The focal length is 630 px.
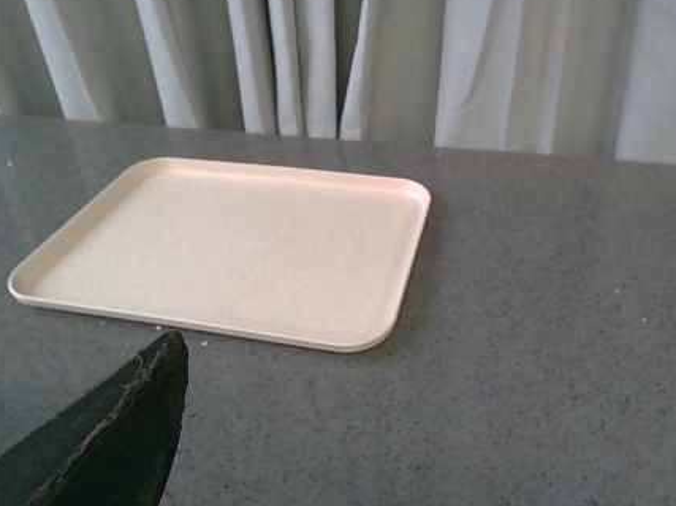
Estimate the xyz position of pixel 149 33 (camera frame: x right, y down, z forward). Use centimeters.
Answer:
(-20.3, -23.8, 68.8)

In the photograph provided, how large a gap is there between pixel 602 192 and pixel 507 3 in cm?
20.1

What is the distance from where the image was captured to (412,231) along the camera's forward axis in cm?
55.4

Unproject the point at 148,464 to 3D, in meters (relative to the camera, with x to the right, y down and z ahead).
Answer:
(-0.026, 0.029, 0.090)

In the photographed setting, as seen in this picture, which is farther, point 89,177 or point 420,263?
point 89,177

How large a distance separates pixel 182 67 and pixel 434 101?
0.282m

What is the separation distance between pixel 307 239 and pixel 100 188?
0.238 metres

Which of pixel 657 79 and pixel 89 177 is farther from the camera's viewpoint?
pixel 89 177

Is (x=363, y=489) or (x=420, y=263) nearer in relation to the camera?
(x=363, y=489)

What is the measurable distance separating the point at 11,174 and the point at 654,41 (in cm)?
65.5

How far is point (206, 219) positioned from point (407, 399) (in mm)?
279

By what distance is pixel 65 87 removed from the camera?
30.19 inches

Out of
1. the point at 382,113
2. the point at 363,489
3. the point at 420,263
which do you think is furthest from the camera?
the point at 382,113

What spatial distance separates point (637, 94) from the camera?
1.892 ft

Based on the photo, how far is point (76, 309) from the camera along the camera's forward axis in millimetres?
491

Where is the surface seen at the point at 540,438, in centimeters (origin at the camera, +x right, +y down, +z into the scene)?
(12.0, 10.9, 36.8)

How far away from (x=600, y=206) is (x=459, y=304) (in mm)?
199

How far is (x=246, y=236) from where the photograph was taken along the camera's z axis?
1.852 ft

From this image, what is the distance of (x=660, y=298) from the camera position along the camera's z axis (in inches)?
18.08

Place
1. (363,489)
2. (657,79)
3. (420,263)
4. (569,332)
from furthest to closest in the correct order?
(657,79) → (420,263) → (569,332) → (363,489)

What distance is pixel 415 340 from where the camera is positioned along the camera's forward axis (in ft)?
1.454

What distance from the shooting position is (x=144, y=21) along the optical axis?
2.229ft

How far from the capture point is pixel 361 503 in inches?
13.66
